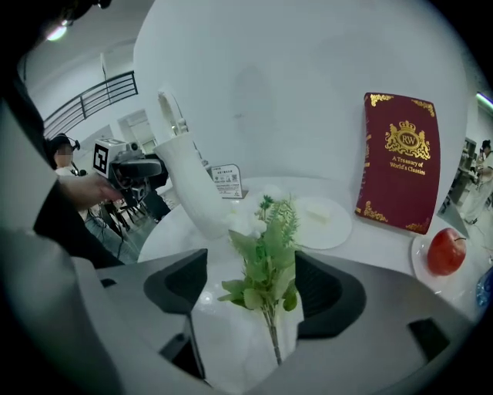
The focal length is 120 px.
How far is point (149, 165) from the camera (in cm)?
15.6
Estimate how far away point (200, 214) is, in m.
0.229
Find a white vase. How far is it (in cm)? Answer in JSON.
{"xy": [199, 197], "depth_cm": 21.9}
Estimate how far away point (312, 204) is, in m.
0.267
